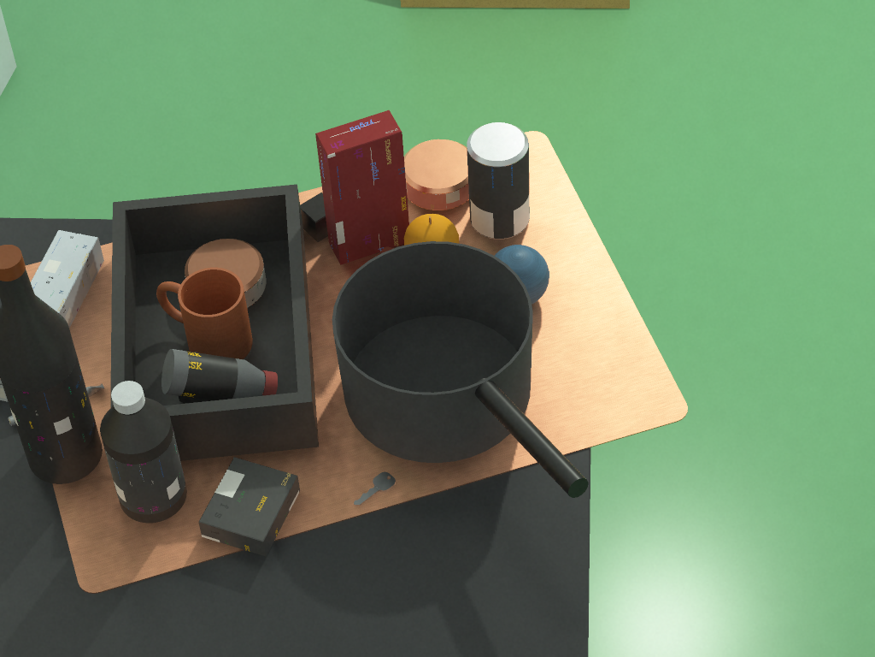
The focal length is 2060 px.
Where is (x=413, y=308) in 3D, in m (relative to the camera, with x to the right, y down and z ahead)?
(-0.026, -0.021, 2.184)

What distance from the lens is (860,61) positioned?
358.0 centimetres

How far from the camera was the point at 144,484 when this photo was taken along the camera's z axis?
6.550 feet

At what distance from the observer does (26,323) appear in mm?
1920

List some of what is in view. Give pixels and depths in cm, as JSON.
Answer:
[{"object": "key", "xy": [378, 486], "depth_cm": 205.9}]

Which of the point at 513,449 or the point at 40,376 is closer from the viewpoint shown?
the point at 40,376

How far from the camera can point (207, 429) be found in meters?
2.058

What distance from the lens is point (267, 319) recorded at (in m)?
2.206

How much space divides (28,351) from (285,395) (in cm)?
26.3

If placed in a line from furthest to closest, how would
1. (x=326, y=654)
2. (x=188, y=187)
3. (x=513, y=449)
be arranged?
(x=188, y=187)
(x=513, y=449)
(x=326, y=654)

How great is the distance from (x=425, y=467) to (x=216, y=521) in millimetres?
218

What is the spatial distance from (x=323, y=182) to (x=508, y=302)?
0.243 meters

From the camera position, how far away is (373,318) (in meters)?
2.162

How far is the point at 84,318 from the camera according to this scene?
222.2 centimetres

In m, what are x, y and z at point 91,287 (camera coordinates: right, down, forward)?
(-0.377, -0.044, 2.250)

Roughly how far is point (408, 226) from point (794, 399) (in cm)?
105.6

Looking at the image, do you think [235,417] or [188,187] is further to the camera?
[188,187]

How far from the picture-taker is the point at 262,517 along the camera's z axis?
6.601 feet
